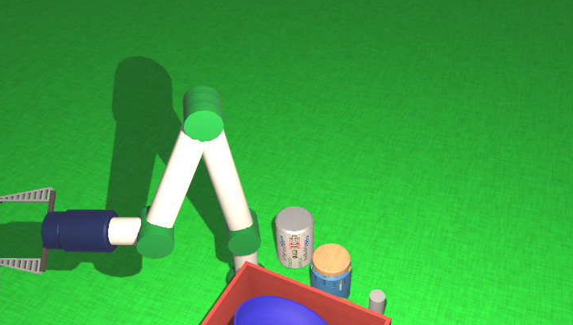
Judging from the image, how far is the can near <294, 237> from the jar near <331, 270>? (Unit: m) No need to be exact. about 0.11 meters
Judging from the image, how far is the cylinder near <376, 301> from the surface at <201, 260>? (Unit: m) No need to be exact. about 0.38 meters
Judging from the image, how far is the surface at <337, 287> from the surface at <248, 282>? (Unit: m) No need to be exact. about 0.17 meters
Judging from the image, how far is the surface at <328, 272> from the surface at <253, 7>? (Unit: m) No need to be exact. about 1.18 meters
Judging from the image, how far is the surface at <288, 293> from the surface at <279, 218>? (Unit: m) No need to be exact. about 0.20 meters
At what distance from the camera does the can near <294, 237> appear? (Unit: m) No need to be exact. about 1.22 meters
